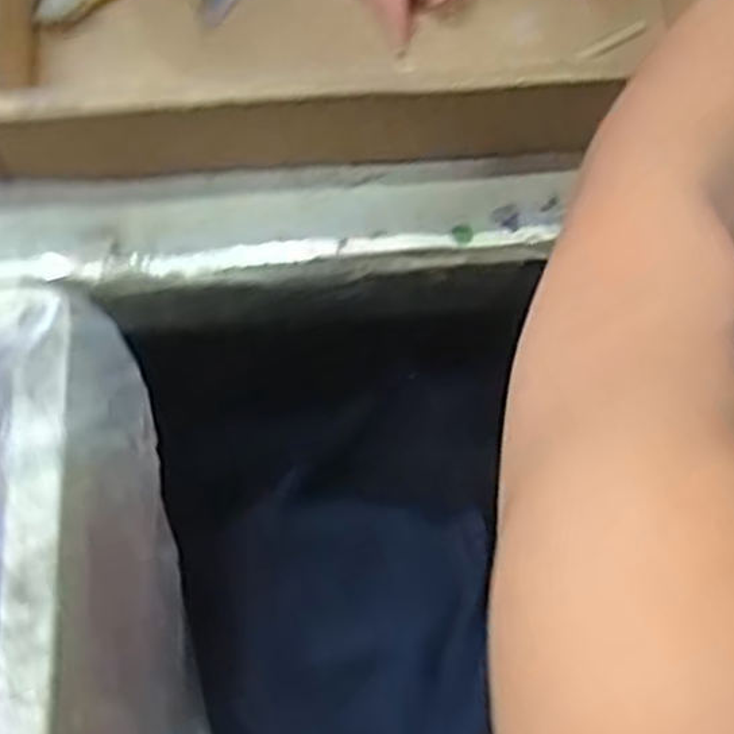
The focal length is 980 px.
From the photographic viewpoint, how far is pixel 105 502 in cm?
44.4

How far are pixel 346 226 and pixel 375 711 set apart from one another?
0.777ft

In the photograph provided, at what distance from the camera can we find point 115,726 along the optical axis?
0.489 metres

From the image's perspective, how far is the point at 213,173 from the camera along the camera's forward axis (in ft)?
1.648

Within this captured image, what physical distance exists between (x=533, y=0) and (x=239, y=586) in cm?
34.9

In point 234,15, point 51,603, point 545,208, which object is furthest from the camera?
point 234,15

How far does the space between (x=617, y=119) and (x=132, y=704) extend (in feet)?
1.187

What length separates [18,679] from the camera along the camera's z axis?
1.285 ft

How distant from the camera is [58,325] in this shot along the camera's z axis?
443mm

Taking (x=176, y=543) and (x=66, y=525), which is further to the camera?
(x=176, y=543)

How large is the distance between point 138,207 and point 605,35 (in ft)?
0.841

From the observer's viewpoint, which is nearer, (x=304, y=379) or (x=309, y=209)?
(x=309, y=209)

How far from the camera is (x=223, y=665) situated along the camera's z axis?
50.6 cm

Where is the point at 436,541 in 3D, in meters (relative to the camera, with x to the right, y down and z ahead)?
(0.038, 0.094, 0.526)

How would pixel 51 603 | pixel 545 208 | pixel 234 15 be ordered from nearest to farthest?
1. pixel 51 603
2. pixel 545 208
3. pixel 234 15

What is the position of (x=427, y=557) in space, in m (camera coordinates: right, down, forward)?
(0.032, 0.102, 0.521)

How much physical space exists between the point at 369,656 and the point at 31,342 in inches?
8.66

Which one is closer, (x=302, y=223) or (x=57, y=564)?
(x=57, y=564)

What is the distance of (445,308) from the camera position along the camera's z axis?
1.662 feet

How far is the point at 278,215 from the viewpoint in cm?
49.0

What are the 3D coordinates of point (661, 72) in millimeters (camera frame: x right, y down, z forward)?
(114, -114, 378)

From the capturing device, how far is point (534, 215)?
482mm

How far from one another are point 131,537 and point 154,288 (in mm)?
119
